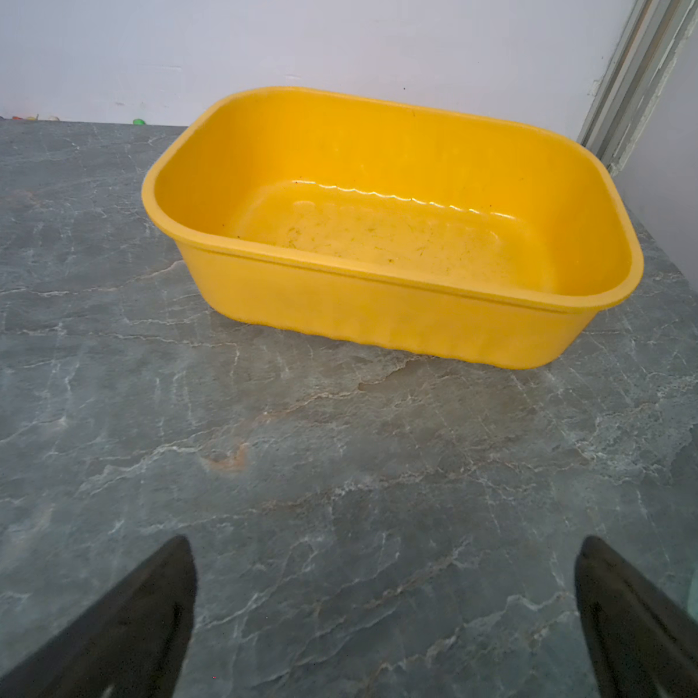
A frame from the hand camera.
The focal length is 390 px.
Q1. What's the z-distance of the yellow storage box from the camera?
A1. About 29.0 centimeters.

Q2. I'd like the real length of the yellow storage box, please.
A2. About 23.4 centimeters.

